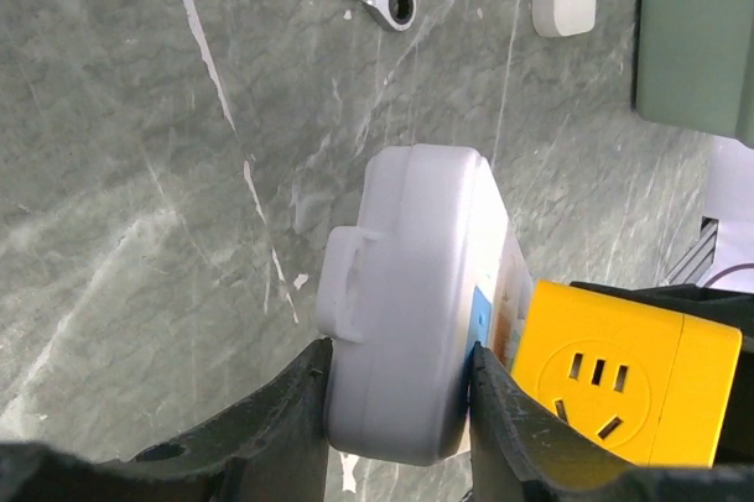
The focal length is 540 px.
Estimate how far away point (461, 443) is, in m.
0.14
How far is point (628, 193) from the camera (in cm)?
50.9
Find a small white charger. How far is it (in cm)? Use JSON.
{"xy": [554, 16], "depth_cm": 32.4}
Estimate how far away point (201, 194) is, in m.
0.21
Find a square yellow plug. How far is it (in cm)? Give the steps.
Position in the image: (623, 364)
Edges: (516, 354), (725, 405)
Size in pixels = sqrt((725 - 516)^2 + (405 - 354)^2) = 215 px
True size ≈ 5.8 cm
Distance = focal length * true size / size in pixels = 540 * 5.8 / 215 = 14.6 cm
